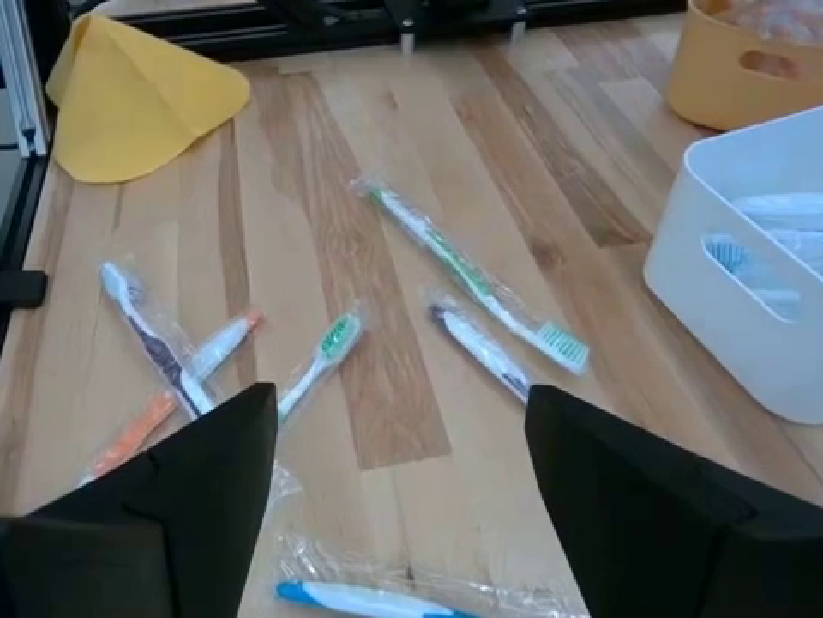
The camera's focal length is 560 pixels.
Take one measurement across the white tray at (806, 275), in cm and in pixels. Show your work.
Actual span ≈ 15.3 cm
Edge pixels: (770, 121), (770, 411)
Apparent span = 411 - 121 = 290 px
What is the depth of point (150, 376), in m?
0.301
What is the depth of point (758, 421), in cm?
27.8
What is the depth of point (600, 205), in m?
0.379
